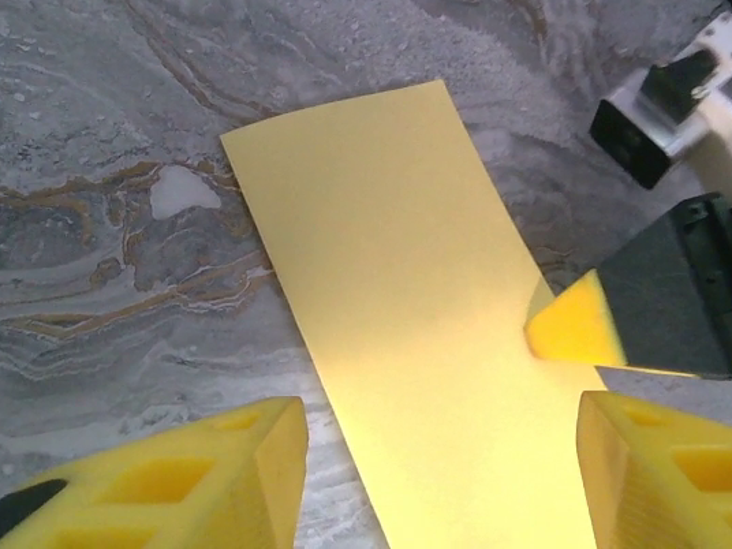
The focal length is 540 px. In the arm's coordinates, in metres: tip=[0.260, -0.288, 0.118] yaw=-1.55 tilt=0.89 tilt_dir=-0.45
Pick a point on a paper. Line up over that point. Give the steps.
Paper: pixel (383, 291)
Spot straight below the gripper: (289, 411)
Offset right in the picture ≈ 0.032 m
Offset up in the picture ≈ 0.042 m
Picture right, in the arm's axes = (cos(yaw), sin(yaw)) = (cos(-1.55), sin(-1.55)) = (0.021, -1.000)
Picture up, in the arm's axes = (-sin(yaw), cos(yaw)) = (1.000, 0.021)
Move = offset right · picture right + offset up · picture up = 0.032 · (0.021, -1.000) + 0.042 · (1.000, 0.021) = (0.043, -0.031) m
Target = tip + move = (0.260, -0.288) + (0.043, -0.031) = (0.303, -0.319) m
Length of the move = √(0.043² + (-0.031)²) = 0.053 m
Lined up before the move (within 0.02 m)? 0.053 ≥ 0.02, so no
